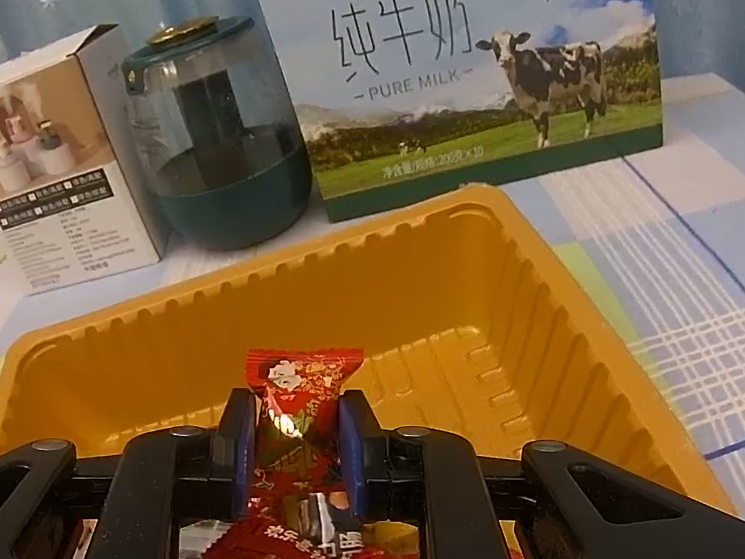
> As a diptych made by cutting this image in two, which panel omits the dark green jar, right or left?
Right.
> If I poke the dark green jar on its left side, will it slide toward the centre of the photo?
Yes.
